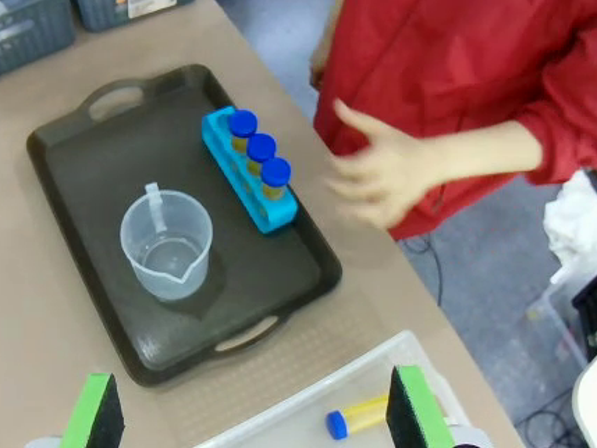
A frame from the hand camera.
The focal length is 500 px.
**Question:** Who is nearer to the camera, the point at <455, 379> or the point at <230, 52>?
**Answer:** the point at <455, 379>

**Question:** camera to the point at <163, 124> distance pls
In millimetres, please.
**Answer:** approximately 691 millimetres

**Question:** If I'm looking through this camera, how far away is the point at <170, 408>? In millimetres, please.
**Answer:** approximately 543 millimetres

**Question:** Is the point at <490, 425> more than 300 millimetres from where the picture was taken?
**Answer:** yes

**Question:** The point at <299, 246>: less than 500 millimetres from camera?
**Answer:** no

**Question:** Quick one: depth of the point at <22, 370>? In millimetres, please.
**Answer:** approximately 526 millimetres

